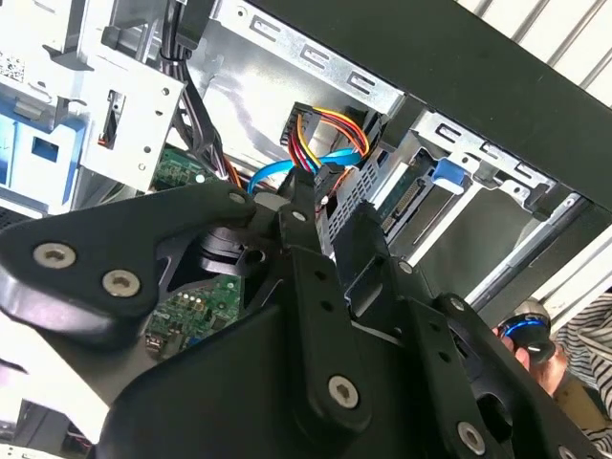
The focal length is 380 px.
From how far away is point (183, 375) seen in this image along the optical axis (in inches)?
2.39

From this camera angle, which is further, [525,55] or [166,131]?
[166,131]

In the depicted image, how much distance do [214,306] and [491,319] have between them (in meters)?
0.30

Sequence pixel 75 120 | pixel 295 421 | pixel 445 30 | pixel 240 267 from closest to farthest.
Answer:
pixel 295 421 < pixel 240 267 < pixel 445 30 < pixel 75 120

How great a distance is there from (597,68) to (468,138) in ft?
0.83

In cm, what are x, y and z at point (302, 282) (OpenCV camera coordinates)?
(0.0, 1.2, 8.5)

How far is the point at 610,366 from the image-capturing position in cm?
66.8

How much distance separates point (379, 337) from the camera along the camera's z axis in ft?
0.30

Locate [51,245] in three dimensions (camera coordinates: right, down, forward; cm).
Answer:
(-4.5, 0.3, 6.7)

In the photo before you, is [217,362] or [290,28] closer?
[217,362]

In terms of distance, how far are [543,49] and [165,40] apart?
30.6cm

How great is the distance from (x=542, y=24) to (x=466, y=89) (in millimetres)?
223

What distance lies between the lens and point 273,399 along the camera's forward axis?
6.4cm

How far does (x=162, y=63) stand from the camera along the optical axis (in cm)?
18.7

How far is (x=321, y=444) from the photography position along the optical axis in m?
0.06

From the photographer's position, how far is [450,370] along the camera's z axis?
0.08 metres

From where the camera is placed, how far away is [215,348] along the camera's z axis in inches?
2.67

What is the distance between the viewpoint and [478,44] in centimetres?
14.6

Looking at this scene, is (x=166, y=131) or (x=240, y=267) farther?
(x=166, y=131)

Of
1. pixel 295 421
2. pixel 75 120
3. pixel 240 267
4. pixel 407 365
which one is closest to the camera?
pixel 295 421

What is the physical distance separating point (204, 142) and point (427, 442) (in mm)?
201

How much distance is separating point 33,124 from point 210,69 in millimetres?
123

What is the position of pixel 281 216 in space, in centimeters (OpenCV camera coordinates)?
(-0.7, -0.3, 11.5)
